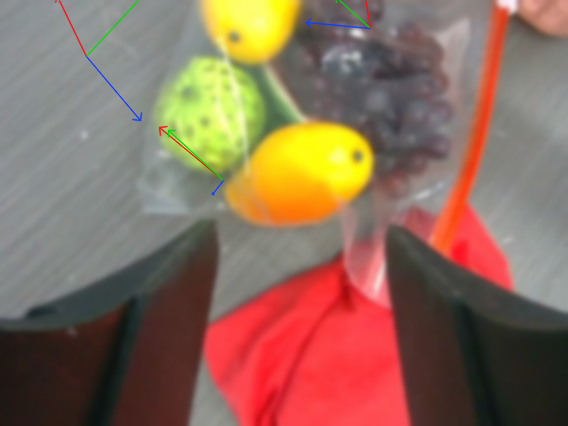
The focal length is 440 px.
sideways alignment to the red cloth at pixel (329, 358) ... right by 0.7 in
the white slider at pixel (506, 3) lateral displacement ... right by 6.1 in
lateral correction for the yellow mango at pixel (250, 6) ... left
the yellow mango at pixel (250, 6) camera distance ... 10.9 in
